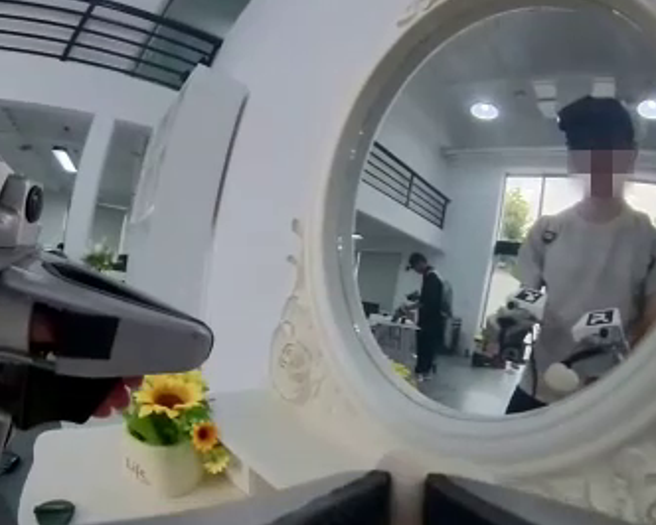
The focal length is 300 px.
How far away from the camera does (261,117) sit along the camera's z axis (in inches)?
43.79

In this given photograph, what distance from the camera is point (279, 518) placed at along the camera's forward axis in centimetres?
5.9

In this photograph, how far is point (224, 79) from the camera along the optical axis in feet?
4.25

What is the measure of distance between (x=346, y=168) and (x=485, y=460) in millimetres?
446

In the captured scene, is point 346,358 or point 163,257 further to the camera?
point 163,257

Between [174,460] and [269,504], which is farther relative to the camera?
[174,460]

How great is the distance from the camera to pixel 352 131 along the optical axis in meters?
0.48

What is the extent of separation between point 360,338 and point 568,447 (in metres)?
0.29

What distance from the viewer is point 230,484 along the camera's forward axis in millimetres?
370

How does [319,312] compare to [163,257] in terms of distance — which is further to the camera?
[163,257]

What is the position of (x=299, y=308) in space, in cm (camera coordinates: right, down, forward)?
(-4.7, 7.3, 48.6)

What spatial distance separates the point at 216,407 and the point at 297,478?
0.22 metres

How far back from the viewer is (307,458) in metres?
0.33

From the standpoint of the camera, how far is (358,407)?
0.35 m

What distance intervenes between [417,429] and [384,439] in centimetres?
6.6

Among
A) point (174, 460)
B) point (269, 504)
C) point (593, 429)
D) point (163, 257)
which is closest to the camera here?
point (269, 504)

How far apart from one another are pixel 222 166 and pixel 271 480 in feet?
4.23

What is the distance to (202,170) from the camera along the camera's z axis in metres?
1.28

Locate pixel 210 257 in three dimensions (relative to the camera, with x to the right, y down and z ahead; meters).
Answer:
(-0.492, -0.030, 1.287)

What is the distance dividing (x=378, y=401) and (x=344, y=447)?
0.352 feet

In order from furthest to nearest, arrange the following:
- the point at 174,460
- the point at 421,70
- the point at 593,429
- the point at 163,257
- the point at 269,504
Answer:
the point at 163,257, the point at 421,70, the point at 174,460, the point at 593,429, the point at 269,504

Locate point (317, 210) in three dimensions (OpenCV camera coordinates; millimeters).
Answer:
(-17, -80, 474)

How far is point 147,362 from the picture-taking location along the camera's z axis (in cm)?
13.1
